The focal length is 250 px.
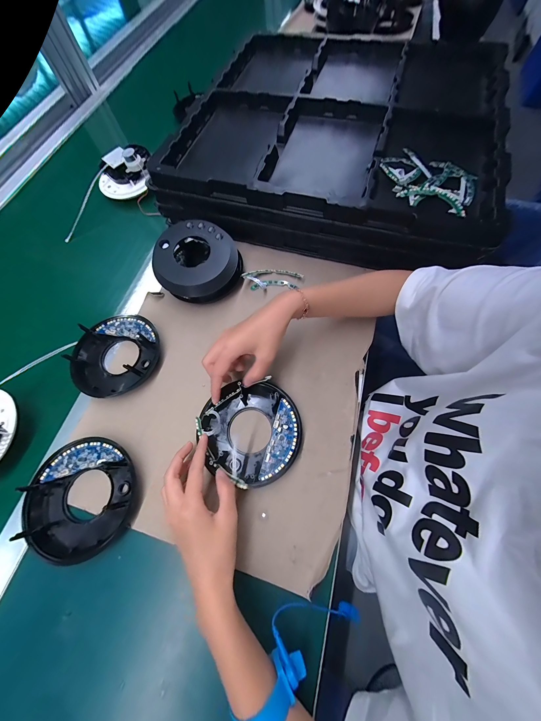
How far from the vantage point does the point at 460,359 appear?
26.8cm

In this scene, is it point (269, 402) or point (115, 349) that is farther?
point (115, 349)

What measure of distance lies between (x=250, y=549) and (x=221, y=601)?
6.3 cm

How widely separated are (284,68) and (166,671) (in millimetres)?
974

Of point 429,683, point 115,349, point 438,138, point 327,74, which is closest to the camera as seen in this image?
point 429,683

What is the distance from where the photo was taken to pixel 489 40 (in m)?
0.44

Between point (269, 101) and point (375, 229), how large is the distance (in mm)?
321

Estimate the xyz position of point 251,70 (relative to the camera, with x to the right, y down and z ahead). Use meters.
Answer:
(-0.039, -0.612, 0.523)

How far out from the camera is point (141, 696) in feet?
0.78

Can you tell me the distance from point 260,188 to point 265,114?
23.7 centimetres

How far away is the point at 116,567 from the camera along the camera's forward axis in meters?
0.28

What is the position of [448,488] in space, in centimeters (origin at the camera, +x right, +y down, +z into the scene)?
(17.1, 12.3, 23.8)

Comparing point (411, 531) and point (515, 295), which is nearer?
point (515, 295)

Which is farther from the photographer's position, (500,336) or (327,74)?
(327,74)

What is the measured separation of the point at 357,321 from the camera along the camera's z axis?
1.183 ft

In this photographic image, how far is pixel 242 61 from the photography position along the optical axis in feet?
1.63

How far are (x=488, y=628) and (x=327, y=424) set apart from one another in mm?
203

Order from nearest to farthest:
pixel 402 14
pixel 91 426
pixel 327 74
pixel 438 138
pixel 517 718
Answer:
pixel 517 718, pixel 91 426, pixel 438 138, pixel 327 74, pixel 402 14

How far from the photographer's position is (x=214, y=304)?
1.316ft

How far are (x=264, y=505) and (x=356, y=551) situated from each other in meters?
0.21

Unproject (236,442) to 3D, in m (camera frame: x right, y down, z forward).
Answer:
(-0.046, 0.110, 0.334)

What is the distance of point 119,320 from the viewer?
0.38m

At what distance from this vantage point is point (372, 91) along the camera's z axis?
46.7cm
